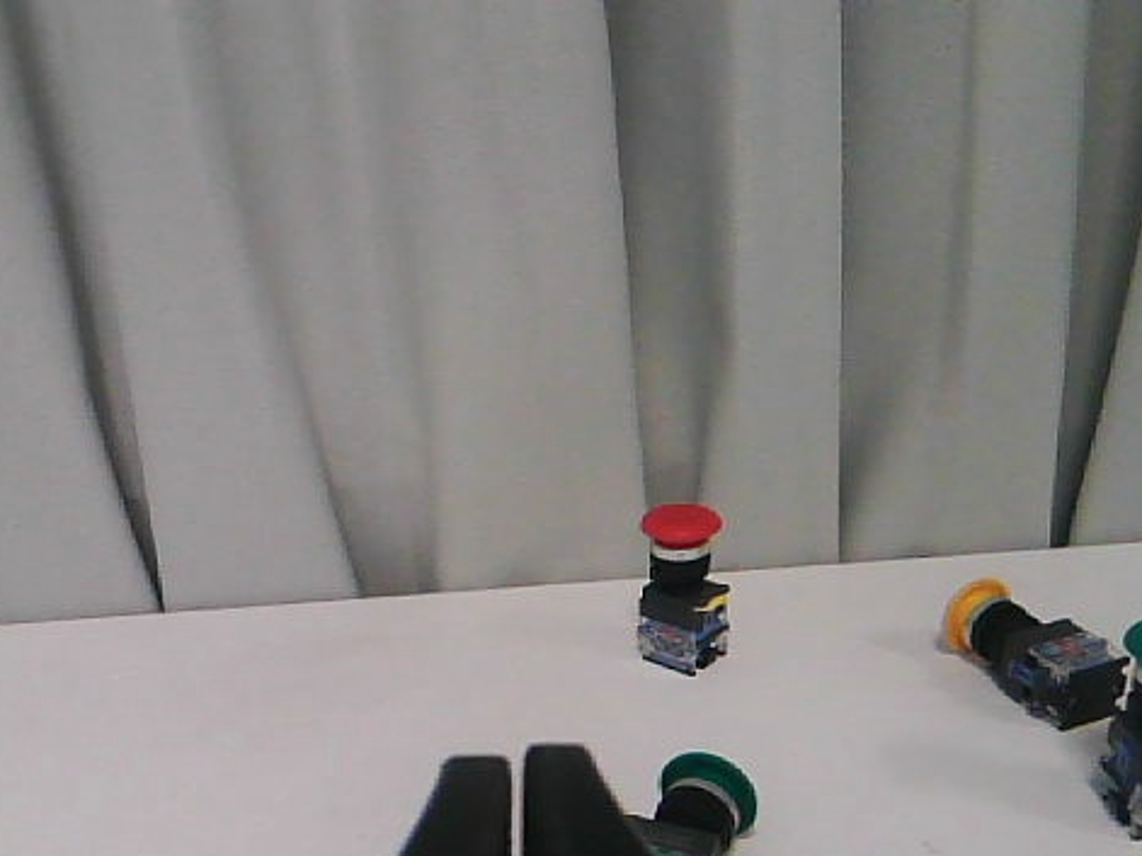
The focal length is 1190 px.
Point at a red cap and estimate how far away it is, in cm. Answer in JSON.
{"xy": [682, 527], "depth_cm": 55.0}
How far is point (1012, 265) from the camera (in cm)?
59.8
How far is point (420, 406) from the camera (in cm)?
64.0
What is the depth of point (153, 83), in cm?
55.5
